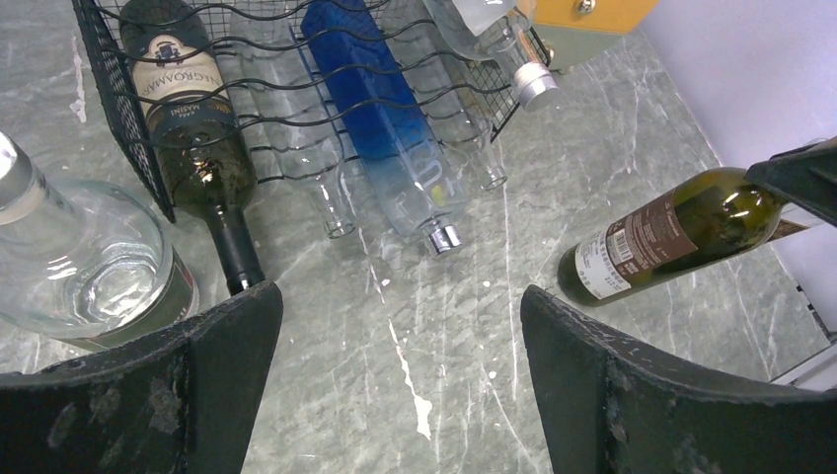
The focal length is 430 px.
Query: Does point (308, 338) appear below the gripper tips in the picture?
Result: Yes.
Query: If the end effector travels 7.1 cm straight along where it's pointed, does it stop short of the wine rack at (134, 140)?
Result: yes
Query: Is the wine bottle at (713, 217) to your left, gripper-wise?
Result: no
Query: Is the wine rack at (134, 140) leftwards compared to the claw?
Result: yes
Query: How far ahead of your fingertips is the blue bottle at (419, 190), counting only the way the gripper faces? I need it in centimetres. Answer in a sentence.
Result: Measured along the approach axis, the fingertips are short of the blue bottle at (419, 190) by 20.4 cm.
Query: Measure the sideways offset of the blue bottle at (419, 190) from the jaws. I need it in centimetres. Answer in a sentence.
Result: The sideways correction needed to align the end effector with the blue bottle at (419, 190) is 0.6 cm right.
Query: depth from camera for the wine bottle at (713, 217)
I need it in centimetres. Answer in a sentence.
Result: The distance between the lens and the wine bottle at (713, 217) is 33.2 cm.
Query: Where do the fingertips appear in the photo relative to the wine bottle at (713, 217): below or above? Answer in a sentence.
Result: In the photo, the fingertips are below the wine bottle at (713, 217).
